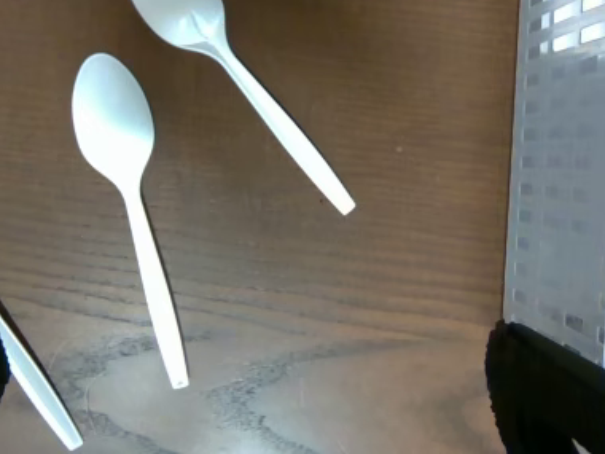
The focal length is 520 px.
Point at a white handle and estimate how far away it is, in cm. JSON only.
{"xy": [152, 273], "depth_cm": 25.5}
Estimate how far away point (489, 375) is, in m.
0.095
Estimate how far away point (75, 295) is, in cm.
25.3
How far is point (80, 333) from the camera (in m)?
0.253
